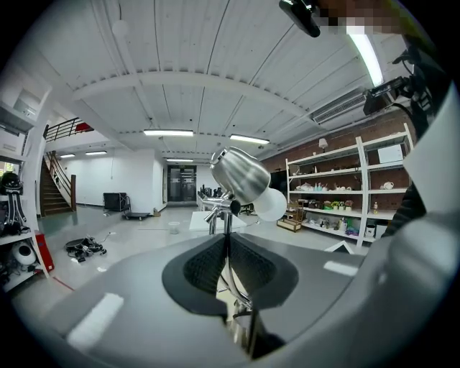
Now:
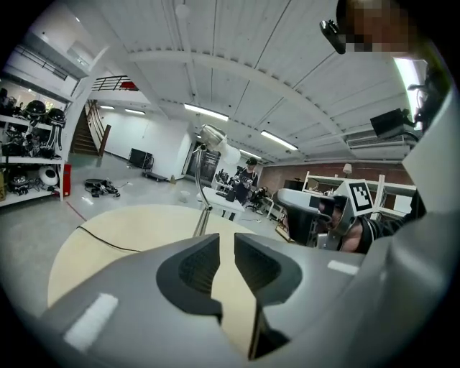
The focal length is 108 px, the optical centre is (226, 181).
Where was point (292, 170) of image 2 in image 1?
[270, 163]
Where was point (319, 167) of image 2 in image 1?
[294, 151]
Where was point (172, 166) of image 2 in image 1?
[151, 198]
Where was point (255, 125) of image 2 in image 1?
[221, 132]
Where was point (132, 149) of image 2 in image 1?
[104, 194]
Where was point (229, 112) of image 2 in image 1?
[192, 126]
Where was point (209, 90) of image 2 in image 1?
[165, 109]
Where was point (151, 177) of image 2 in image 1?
[133, 218]
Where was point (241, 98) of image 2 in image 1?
[200, 109]
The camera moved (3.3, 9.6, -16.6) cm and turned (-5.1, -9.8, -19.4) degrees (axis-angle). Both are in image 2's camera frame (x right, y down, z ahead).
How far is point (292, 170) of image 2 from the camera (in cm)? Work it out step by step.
In image 1: (270, 163)
Lens distortion: too large to triangulate
Depth ≈ 439.1 cm
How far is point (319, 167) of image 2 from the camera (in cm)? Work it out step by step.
In image 1: (294, 151)
Lens distortion: too large to triangulate
Depth ≈ 307.1 cm
